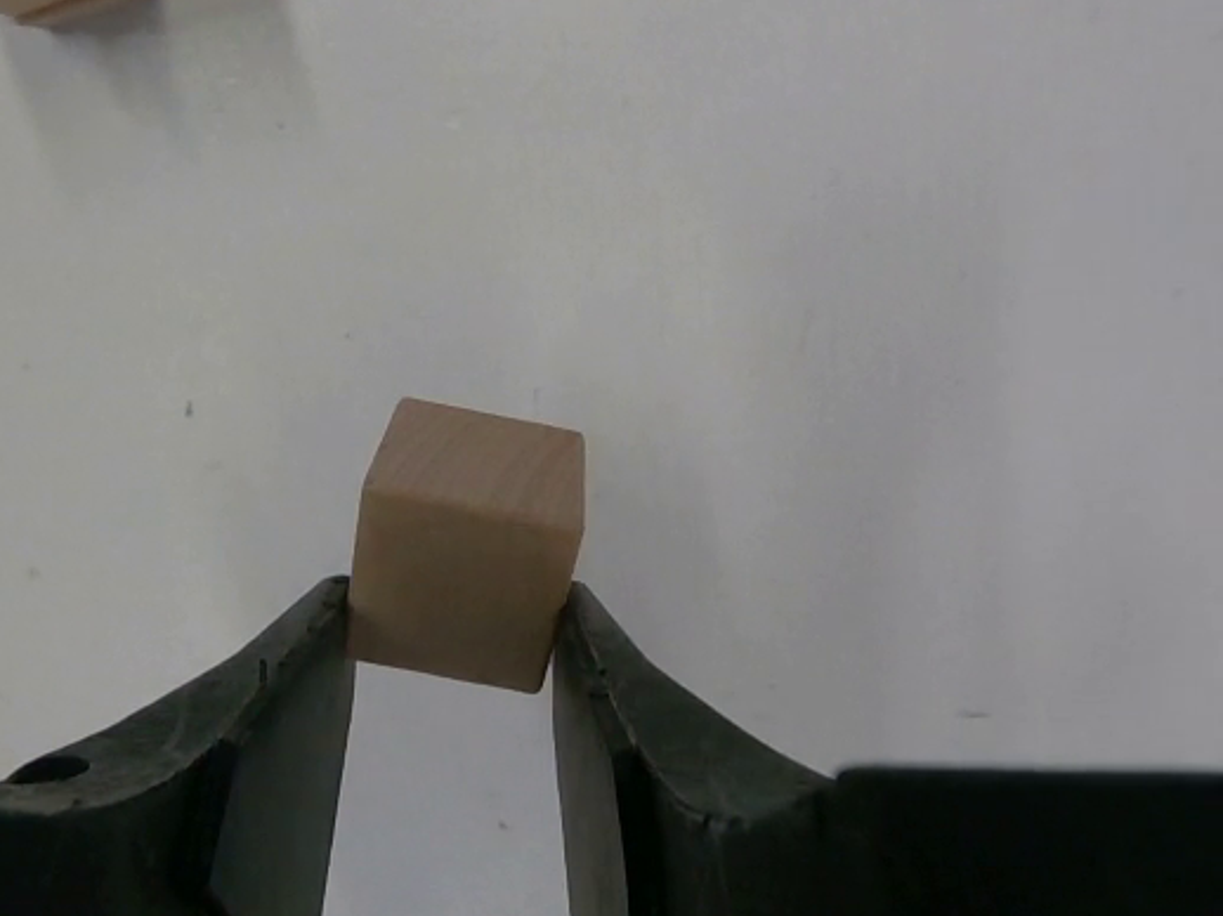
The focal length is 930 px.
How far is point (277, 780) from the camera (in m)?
0.091
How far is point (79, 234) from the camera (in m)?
0.224
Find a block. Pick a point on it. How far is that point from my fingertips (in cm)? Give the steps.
Where the fingertips would meet: at (453, 599), depth: about 14.9 cm
Block: at (471, 513), depth: about 12.2 cm
Ahead = object depth - fingertip depth = 12.2 - 14.9 = -2.7 cm
Right of the fingertips: about 0.3 cm
Down from the fingertips: about -1.5 cm
Total distance = sqrt(ahead^2 + right^2 + down^2) = sqrt((-2.7)^2 + 0.3^2 + (-1.5)^2) = 3.1 cm
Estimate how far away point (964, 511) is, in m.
0.261
